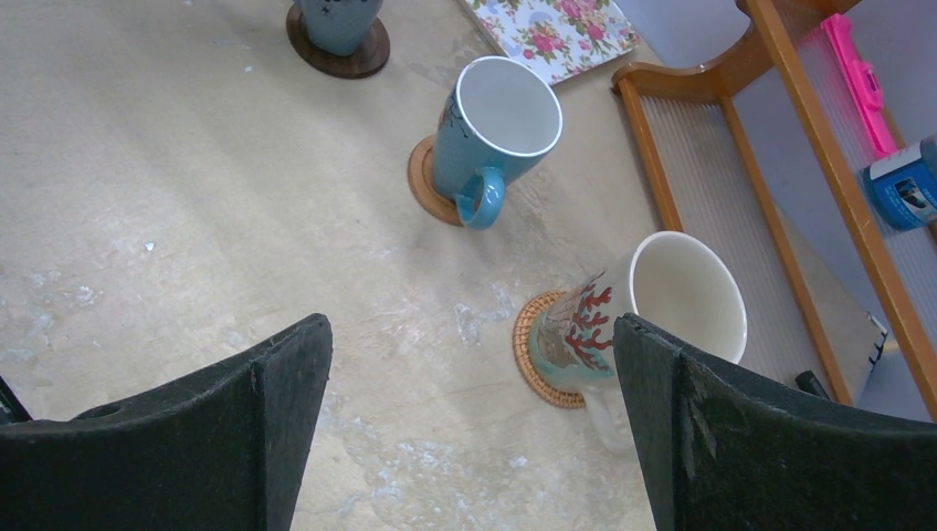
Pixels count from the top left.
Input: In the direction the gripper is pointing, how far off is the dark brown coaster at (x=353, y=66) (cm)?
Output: Approx. 32 cm
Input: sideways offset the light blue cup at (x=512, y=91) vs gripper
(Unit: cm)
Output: Right 3 cm
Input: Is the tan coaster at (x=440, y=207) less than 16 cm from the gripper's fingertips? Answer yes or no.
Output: No
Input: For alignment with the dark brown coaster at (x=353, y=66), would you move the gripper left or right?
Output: Left
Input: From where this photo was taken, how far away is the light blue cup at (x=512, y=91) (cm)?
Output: Approx. 36 cm
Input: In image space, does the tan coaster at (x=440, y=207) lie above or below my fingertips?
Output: Above
